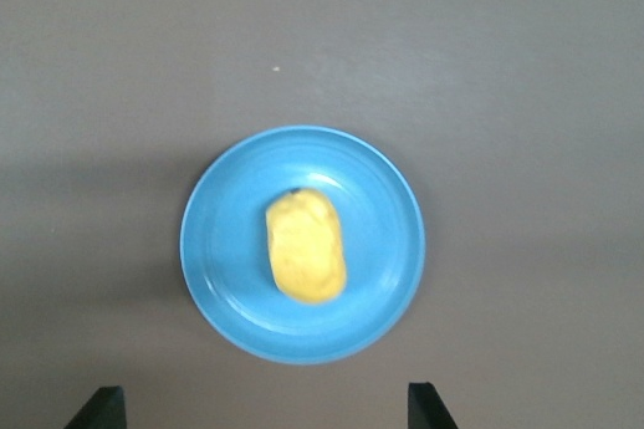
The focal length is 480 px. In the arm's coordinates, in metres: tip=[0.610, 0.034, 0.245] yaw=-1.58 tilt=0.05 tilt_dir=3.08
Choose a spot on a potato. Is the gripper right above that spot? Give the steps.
Potato: pixel (307, 246)
Where the gripper would land: (282, 251)
Offset right in the image ≈ 0.019 m
Offset up in the image ≈ 0.004 m
Image right, in the arm's axes = (cos(yaw), sin(yaw)) = (cos(-1.58), sin(-1.58)) = (-0.009, -1.000)
Image up, in the arm's axes = (-sin(yaw), cos(yaw)) = (1.000, -0.009)
Move = offset right × image right + offset up × image up = 0.019 × (-0.009, -1.000) + 0.004 × (1.000, -0.009) = (0.004, -0.019) m
New position = tip + move = (0.610, 0.034) + (0.004, -0.019) = (0.614, 0.015) m
Distance to move = √(0.004² + (-0.019)²) = 0.019 m
Lined up (within 0.02 m)? 0.019 < 0.02, so yes
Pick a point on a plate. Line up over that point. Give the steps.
Plate: pixel (224, 229)
Where the gripper would land: (282, 251)
Offset right in the image ≈ -0.049 m
Offset up in the image ≈ 0.011 m
Image right, in the arm's axes = (cos(yaw), sin(yaw)) = (cos(-1.58), sin(-1.58)) = (-0.009, -1.000)
Image up, in the arm's axes = (-sin(yaw), cos(yaw)) = (1.000, -0.009)
Move = offset right × image right + offset up × image up = -0.049 × (-0.009, -1.000) + 0.011 × (1.000, -0.009) = (0.011, 0.049) m
New position = tip + move = (0.610, 0.034) + (0.011, 0.049) = (0.621, 0.083) m
Distance to move = √(0.011² + 0.049²) = 0.050 m
Already lined up (within 0.02 m)? 0.050 ≥ 0.02, so no
